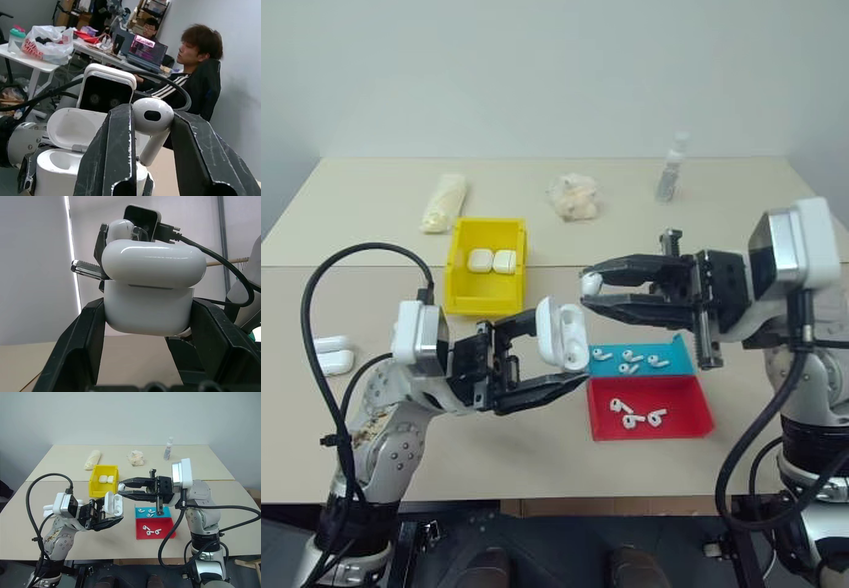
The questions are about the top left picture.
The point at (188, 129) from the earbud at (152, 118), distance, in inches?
1 inch

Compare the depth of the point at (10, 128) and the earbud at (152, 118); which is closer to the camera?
The earbud at (152, 118)

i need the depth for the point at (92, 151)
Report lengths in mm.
68 millimetres

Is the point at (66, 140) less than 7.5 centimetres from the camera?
No

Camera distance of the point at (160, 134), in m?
0.11 metres

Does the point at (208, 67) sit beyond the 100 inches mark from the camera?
No

